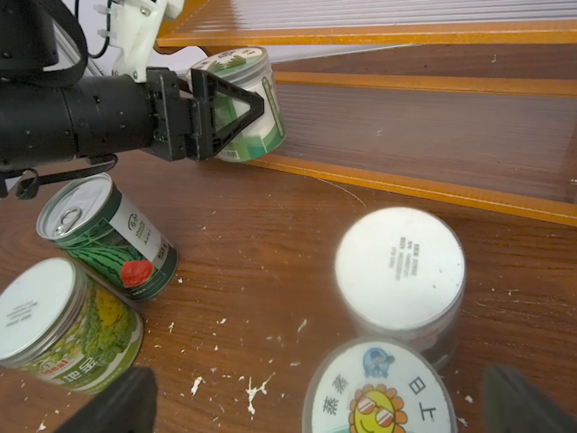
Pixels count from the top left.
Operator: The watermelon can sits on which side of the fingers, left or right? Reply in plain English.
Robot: The answer is left.
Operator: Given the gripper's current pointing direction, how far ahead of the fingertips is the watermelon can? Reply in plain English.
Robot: Looks like 21.6 centimetres.
